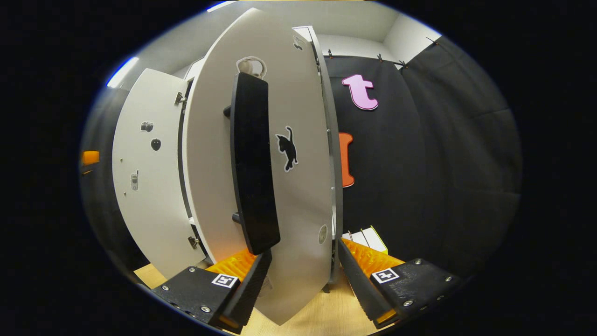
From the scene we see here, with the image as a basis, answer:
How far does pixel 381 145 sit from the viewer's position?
1.987 feet

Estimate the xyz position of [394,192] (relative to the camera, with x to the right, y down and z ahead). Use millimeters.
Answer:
(447, 108, 595)

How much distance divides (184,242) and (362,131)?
91.3 centimetres

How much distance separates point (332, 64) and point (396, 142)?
2.001 feet

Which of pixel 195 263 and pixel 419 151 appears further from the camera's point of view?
pixel 419 151

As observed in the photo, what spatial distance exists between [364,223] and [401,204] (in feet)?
0.702

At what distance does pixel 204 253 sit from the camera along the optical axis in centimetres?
44.6

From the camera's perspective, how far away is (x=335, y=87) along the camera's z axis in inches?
24.99

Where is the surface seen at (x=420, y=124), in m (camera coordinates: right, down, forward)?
(0.636, -0.283, 0.552)

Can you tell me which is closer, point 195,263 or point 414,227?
point 195,263

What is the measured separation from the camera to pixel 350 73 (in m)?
0.616

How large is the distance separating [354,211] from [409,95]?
786mm

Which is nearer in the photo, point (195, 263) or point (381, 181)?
point (195, 263)

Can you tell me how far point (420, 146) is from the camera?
0.559 m

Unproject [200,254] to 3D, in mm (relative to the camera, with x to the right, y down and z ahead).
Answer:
(-410, 390, 423)

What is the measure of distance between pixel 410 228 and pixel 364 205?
341 millimetres

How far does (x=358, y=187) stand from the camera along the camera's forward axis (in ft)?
2.067

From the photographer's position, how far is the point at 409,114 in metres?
0.565

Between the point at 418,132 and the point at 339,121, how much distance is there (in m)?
0.433

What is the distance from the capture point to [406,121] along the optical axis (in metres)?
0.572

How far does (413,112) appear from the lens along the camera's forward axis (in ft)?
1.830
